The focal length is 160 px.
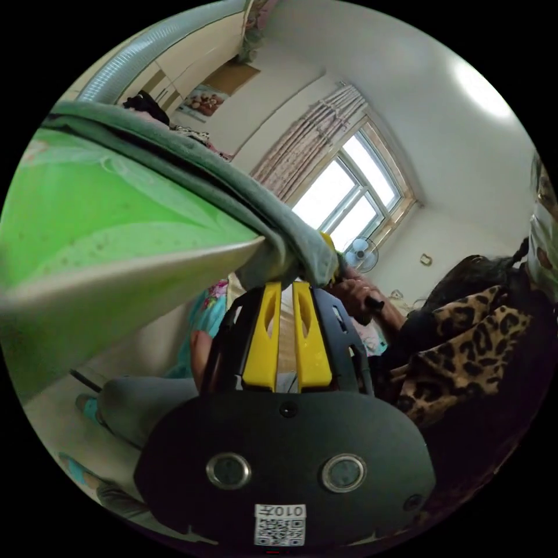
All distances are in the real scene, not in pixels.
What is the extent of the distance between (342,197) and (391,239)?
49.62 inches

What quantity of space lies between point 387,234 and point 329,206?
127.1 centimetres

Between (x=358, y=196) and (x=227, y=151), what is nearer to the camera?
(x=227, y=151)

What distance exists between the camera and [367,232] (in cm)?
287.2

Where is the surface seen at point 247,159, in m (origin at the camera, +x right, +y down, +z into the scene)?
(-0.401, -1.519, 1.624)

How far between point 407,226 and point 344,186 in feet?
4.758

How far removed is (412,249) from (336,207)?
1583 millimetres

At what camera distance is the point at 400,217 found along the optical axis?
2506 mm

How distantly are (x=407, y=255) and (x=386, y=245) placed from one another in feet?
1.552

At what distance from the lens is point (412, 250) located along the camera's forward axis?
230.4cm

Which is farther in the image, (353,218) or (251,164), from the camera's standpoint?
(353,218)

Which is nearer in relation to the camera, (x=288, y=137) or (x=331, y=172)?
(x=288, y=137)

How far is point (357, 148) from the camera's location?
1930mm

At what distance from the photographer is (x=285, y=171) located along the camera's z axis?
1.666 meters

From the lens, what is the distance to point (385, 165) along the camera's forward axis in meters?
2.059

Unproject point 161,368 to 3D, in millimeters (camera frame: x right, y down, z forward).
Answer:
(-636, 450, 667)

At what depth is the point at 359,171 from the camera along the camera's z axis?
2.103 m

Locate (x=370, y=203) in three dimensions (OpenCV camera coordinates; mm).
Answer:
(1690, -1520, 2587)

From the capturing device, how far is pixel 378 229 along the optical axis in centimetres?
276.5

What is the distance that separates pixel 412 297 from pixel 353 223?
1.675 m

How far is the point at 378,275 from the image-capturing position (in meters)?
2.681
